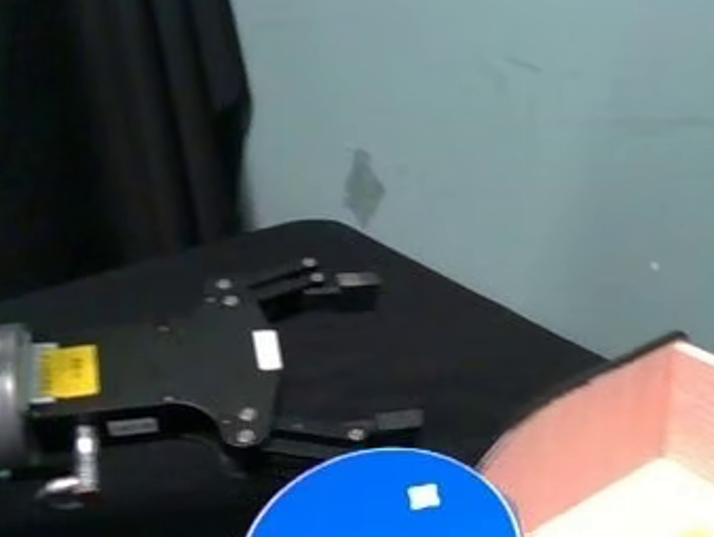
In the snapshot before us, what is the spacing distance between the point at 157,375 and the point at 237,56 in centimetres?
66.6

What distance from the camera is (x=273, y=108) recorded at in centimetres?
90.9

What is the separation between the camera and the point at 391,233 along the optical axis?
77.7 cm

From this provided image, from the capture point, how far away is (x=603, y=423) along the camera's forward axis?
0.307 metres

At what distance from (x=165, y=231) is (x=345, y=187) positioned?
0.823 ft

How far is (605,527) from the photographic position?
0.303 m

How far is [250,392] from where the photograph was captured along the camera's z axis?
1.046 feet

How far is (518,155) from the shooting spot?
1.964 feet

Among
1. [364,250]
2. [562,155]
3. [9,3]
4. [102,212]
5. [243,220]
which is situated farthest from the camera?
[243,220]

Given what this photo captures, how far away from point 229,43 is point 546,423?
2.385 feet

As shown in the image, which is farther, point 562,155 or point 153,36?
point 153,36

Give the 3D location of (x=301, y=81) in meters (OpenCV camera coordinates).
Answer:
(-0.055, -0.184, 0.841)

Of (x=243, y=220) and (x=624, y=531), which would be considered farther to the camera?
(x=243, y=220)

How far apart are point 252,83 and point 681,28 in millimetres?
565

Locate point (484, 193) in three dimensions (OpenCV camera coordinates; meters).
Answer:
(0.098, -0.057, 0.644)

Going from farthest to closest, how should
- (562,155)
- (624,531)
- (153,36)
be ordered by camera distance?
1. (153,36)
2. (562,155)
3. (624,531)

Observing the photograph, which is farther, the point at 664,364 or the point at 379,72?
the point at 379,72

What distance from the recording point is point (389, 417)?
1.044ft

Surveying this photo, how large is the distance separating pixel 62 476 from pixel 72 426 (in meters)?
0.036

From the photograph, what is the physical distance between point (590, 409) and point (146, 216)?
0.745m

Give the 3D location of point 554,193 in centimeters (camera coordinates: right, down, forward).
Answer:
(13.6, -5.1, 57.8)

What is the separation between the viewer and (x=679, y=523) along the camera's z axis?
301mm

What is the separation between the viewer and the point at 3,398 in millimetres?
301
